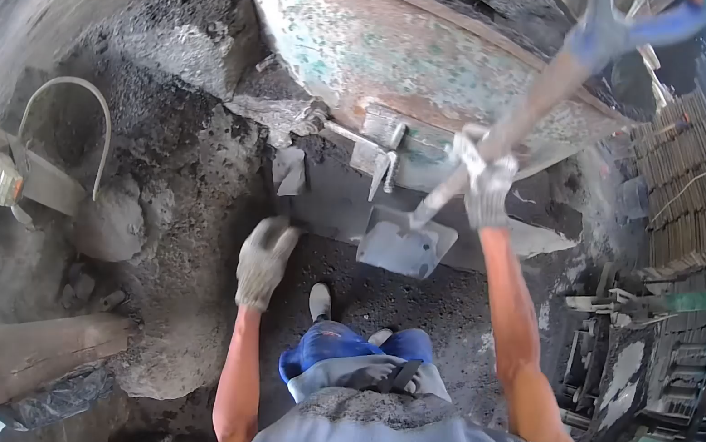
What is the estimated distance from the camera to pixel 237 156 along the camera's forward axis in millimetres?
726

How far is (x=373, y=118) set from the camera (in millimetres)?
541

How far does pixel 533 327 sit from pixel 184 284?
809mm

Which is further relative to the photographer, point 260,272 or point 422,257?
point 422,257

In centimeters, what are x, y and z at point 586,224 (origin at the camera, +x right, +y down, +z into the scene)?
(166.0, 2.1, 145.8)

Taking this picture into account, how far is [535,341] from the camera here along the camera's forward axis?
0.302m

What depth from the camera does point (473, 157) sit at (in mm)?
331

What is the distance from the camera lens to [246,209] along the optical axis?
2.919 feet

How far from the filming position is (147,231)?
53.2 cm

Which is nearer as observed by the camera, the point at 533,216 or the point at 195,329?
the point at 195,329

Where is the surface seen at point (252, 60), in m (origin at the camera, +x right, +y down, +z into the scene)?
(-0.249, -0.402, 0.583)

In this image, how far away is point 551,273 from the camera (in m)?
1.373

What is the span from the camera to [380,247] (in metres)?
0.804

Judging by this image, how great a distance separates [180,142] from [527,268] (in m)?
1.611

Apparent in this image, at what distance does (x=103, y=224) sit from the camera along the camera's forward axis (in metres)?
0.438

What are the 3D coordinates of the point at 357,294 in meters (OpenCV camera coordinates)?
(0.022, 0.358, 1.337)

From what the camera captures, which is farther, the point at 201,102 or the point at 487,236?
the point at 201,102

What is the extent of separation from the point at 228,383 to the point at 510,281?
1.395 ft

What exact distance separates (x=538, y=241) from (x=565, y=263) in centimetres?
64.9

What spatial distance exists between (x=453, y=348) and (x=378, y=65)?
1.417m

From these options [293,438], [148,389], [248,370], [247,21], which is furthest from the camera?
[148,389]

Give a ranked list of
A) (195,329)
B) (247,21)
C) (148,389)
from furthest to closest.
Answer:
(195,329) → (148,389) → (247,21)

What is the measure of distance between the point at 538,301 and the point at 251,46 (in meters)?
1.757
